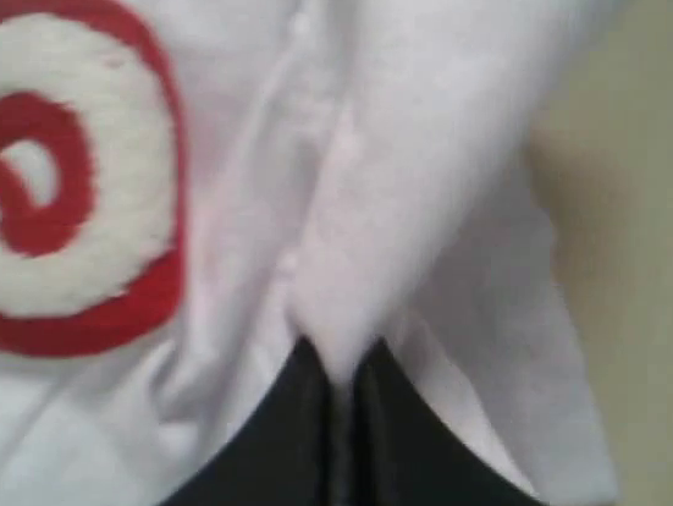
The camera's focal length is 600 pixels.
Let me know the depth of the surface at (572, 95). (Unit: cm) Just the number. 15.9
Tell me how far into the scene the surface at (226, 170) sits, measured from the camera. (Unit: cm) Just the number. 15.1
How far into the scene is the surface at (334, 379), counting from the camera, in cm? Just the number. 9.9
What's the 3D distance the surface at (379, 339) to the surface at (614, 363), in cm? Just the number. 7.7
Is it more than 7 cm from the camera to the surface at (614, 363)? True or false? true
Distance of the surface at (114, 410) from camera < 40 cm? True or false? true
